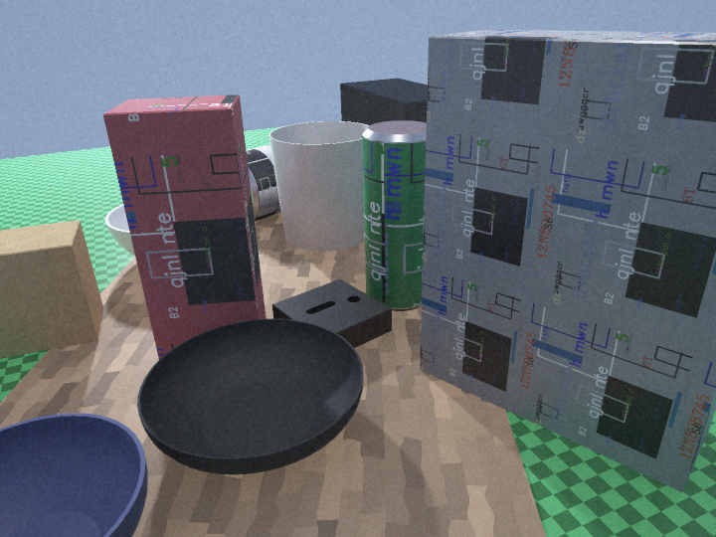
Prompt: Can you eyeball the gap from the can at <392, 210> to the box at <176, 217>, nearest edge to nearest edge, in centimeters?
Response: 8.0

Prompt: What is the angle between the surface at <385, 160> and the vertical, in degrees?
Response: 0

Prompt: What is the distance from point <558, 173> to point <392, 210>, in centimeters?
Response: 14.9

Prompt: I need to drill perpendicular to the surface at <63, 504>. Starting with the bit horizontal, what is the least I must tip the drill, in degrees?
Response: 56

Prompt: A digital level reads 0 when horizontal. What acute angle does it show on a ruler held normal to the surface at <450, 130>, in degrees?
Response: 0

